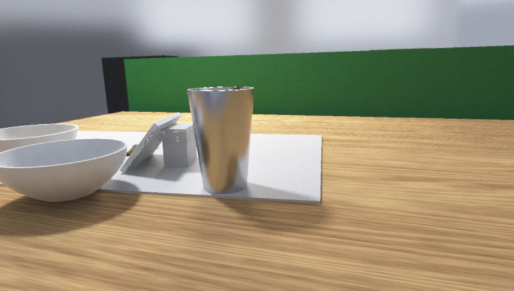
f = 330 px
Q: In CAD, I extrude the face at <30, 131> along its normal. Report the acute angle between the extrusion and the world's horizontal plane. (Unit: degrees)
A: 18
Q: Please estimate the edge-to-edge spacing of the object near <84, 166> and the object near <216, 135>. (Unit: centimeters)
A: 7.2
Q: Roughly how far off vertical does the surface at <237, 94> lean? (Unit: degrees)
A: 6
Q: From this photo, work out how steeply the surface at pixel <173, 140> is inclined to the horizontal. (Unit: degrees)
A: 90
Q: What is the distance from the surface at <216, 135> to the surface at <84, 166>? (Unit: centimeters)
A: 11.7
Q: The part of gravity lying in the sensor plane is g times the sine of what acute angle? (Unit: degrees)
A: 77
